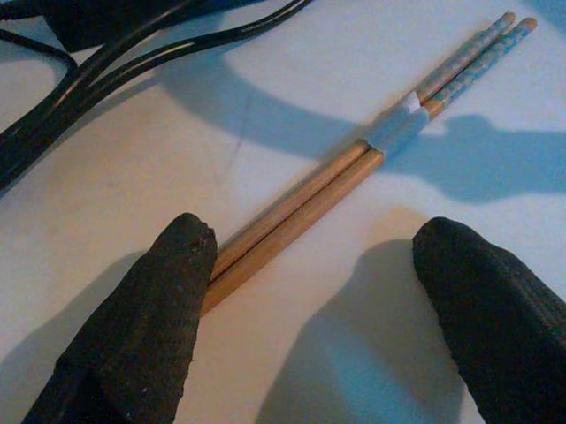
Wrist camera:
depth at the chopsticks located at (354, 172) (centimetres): 12.1
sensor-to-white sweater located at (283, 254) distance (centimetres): White sweater not found
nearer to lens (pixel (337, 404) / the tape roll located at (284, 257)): Not found
